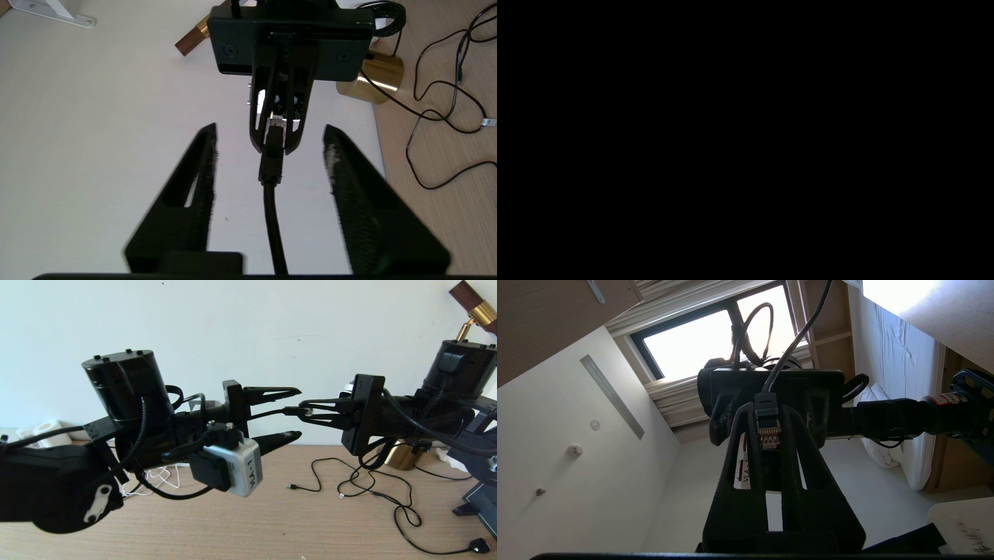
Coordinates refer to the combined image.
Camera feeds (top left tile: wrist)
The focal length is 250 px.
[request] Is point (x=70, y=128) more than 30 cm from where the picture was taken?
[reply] yes
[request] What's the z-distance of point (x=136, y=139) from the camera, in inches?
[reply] about 19.5 in
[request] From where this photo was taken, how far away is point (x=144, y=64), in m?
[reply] about 0.597 m
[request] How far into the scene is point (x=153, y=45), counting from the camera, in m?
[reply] about 0.635 m
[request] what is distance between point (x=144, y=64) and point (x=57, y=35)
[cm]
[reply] about 22.2 cm
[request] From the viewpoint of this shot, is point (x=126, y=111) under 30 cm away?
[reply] no
